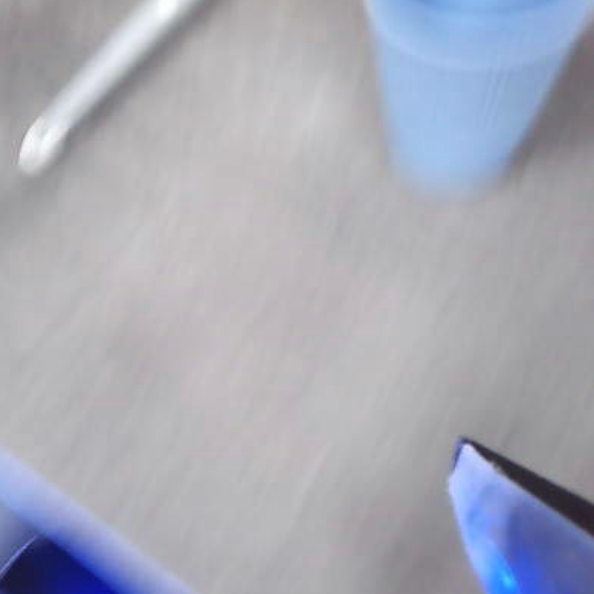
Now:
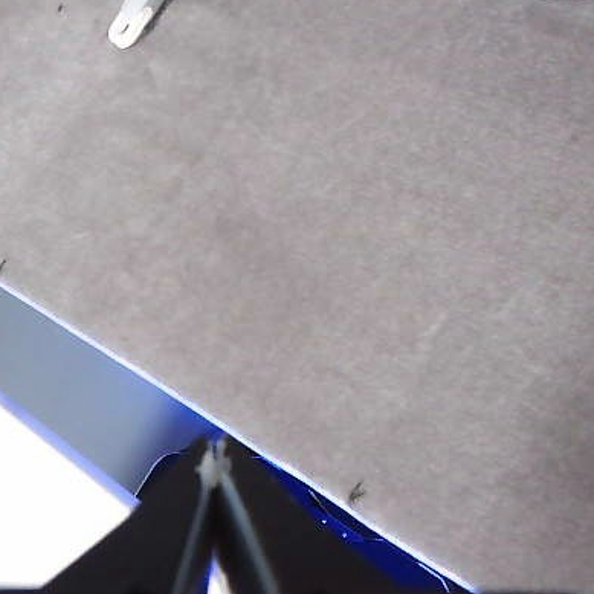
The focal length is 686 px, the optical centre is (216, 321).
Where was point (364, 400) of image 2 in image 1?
[243, 531]
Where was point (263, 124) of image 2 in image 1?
[167, 248]
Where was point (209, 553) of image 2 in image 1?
on the gripper
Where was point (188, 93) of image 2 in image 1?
[97, 208]
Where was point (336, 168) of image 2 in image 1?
[233, 299]
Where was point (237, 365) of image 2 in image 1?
[120, 485]
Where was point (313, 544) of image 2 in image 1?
on the gripper
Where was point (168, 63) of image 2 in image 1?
[80, 176]
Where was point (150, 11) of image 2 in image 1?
[68, 125]
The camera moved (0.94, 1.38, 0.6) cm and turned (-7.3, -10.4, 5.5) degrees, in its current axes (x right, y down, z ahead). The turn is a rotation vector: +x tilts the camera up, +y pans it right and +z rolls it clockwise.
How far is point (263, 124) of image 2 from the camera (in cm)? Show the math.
In image 1: (167, 248)
Lens distortion: small
With the camera's turn undone = (167, 248) rotated by (7.3, 10.4, -5.5) degrees = (281, 157)
Parallax in y = 157 - 124 = 33 px
Pixels from centre = 157 - 321 = -164 px
Depth = (focal length * move down - pixels from centre * move ahead) / parallax = (686 * 1.38 - (-164) * 0.6) / 33 = (946.68 - (-98.4)) / 33 = 1045.08 / 33 = 31.7 cm
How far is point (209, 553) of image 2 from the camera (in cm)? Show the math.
In image 1: it moves with the camera, so can't triangulate
Depth: about 12.0 cm
